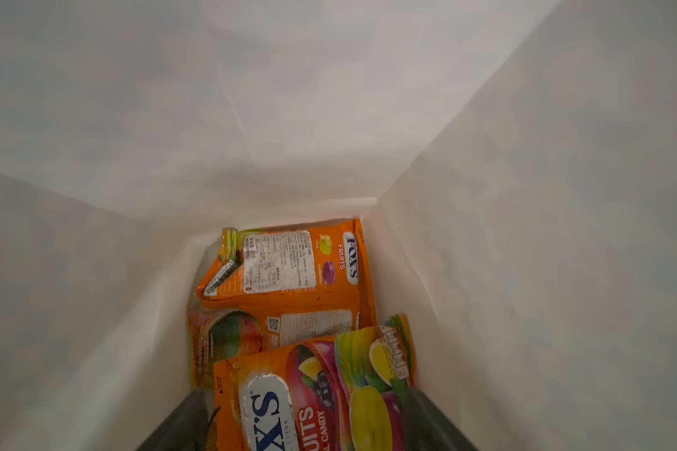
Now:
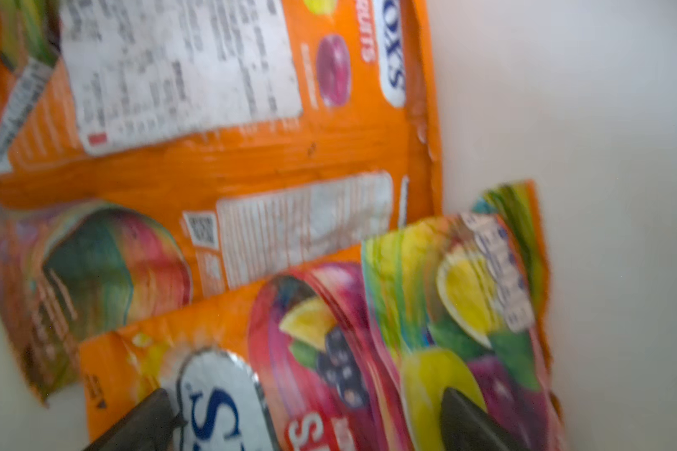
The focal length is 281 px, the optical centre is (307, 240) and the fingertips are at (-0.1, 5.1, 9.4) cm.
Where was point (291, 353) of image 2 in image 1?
[302, 380]
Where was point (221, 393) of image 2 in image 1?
[272, 394]
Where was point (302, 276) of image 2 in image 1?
[309, 346]
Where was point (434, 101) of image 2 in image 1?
[370, 282]
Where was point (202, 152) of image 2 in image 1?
[280, 296]
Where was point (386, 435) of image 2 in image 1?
[339, 421]
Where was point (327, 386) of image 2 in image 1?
[316, 396]
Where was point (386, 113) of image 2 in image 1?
[349, 287]
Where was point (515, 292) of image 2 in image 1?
[400, 361]
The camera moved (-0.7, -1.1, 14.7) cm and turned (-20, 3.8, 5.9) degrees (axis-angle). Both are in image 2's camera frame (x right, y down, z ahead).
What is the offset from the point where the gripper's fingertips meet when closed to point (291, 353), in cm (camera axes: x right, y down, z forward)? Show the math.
Match in image 1: (302, 380)
Lens distortion: small, but non-square pixels can throw off triangulation
Depth by eye ~ 9.0 cm
Right of the camera ~ -0.5 cm
Down from the camera ~ 3.4 cm
Offset = (right, down, depth) - fingertips = (-0.5, 3.4, 9.0) - (-0.1, 5.1, 9.4) = (-0.4, -1.7, -0.4) cm
Would closing now pinch that exact spot? maybe
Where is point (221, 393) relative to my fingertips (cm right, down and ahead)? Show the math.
Match in image 1: (272, 394)
Lens distortion: small, but non-square pixels can throw off triangulation
Depth by eye ~ 8.8 cm
Right of the camera ~ -2.7 cm
Down from the camera ~ 4.5 cm
Offset = (right, down, depth) - fingertips = (-2.7, 4.5, 8.8) - (-0.1, 5.1, 9.4) = (-2.6, -0.6, -0.6) cm
Would closing now pinch that exact spot? maybe
